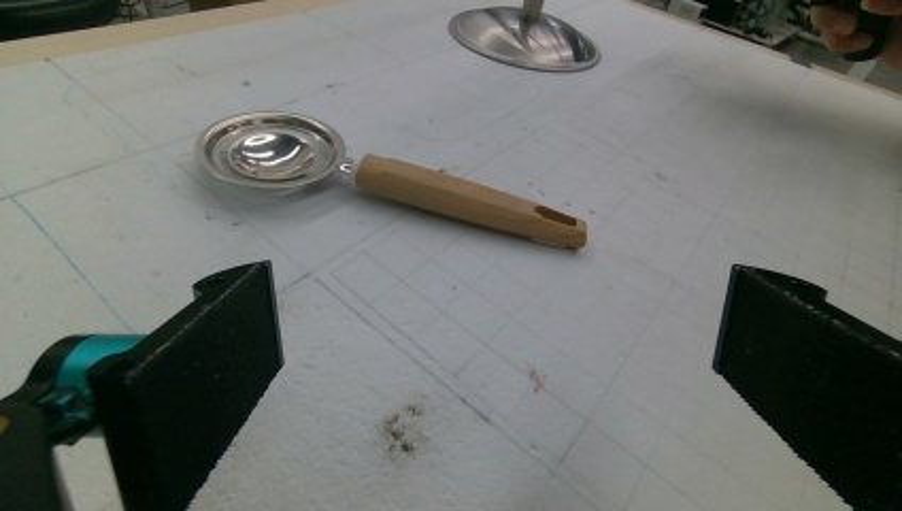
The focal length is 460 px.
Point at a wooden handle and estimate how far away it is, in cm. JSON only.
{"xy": [409, 184], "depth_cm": 22.8}
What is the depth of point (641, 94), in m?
0.392
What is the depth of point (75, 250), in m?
0.188
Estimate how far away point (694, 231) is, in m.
0.263
